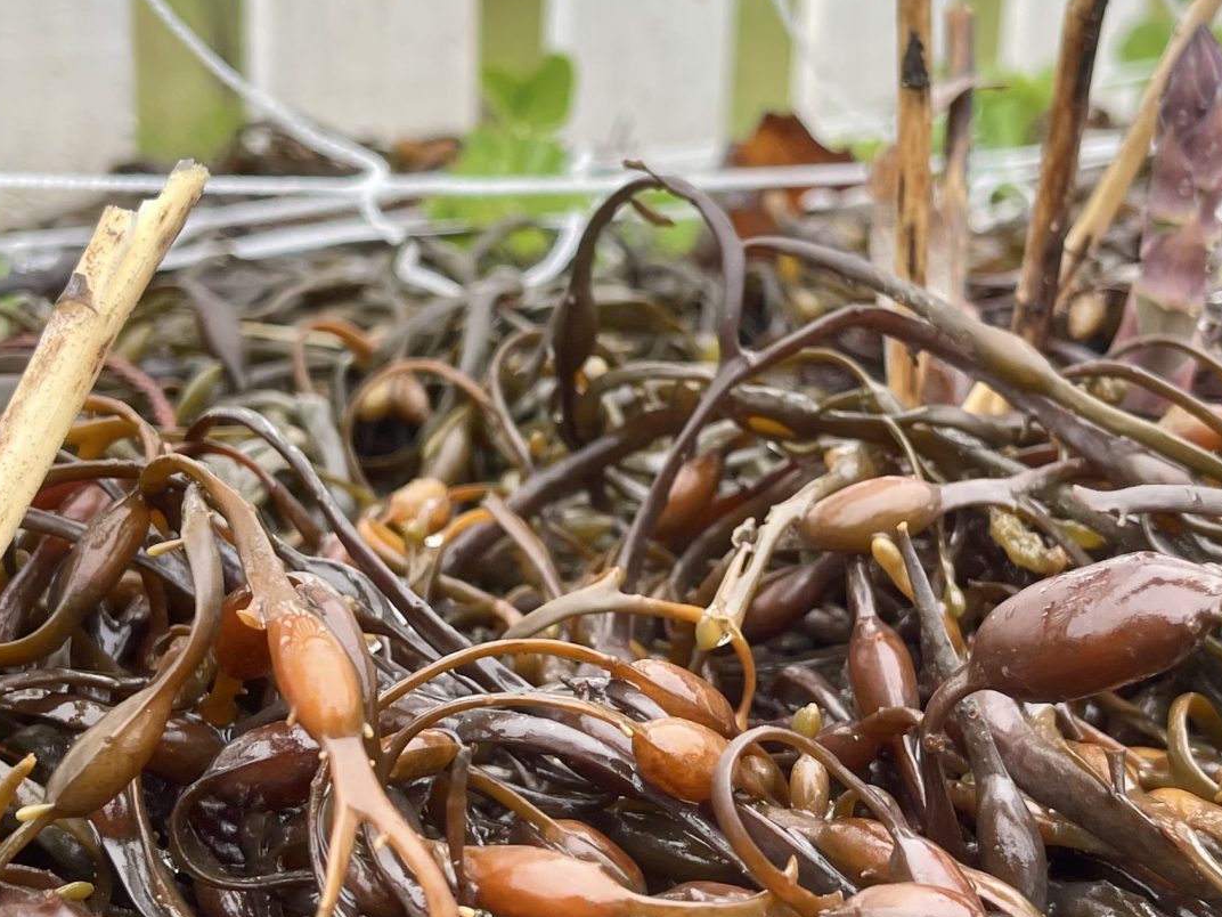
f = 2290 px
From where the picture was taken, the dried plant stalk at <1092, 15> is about 16.6in away.
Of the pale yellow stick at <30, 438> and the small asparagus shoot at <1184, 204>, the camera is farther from the small asparagus shoot.
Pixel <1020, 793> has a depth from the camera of 12.7in.
